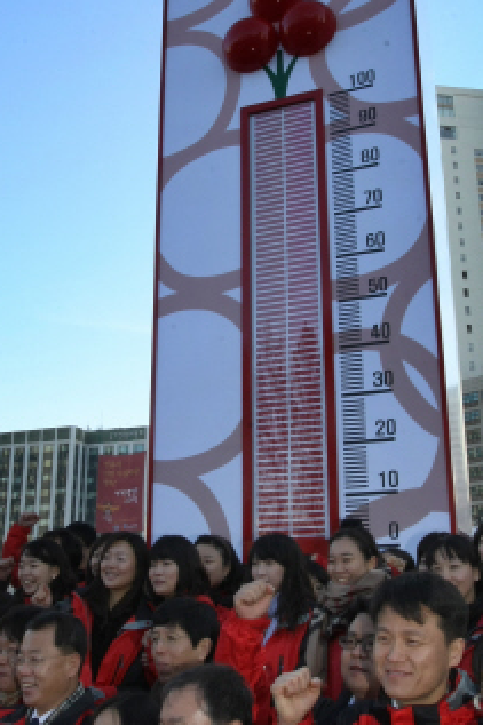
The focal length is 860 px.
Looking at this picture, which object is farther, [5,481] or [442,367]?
[5,481]

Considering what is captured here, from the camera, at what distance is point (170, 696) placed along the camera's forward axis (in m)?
2.06

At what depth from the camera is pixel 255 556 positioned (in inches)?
135

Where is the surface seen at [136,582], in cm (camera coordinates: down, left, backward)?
(98, 47, -379)

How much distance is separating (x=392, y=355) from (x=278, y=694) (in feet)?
13.5

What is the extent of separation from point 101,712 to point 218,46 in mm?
6143

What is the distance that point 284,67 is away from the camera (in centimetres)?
683

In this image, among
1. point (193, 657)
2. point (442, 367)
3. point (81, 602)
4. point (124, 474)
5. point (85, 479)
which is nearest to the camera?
point (193, 657)

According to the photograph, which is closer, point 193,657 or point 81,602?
point 193,657

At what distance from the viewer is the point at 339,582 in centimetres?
350

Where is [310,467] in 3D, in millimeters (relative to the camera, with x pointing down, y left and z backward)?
(727, -470, -5894)

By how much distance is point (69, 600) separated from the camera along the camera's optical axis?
3.76 m

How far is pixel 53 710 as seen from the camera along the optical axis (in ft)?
8.54

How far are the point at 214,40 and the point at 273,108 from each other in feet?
3.32

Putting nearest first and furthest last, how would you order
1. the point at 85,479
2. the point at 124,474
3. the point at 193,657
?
1. the point at 193,657
2. the point at 124,474
3. the point at 85,479

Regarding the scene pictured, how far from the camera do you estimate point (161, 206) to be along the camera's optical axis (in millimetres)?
7073

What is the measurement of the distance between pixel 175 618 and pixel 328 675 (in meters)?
0.60

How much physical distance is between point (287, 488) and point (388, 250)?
180cm

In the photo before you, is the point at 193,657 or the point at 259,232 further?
the point at 259,232

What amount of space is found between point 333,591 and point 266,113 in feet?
14.8

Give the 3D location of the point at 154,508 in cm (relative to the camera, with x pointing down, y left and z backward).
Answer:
(109, 65, -635)

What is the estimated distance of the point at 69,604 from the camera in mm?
3671

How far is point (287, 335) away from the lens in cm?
626
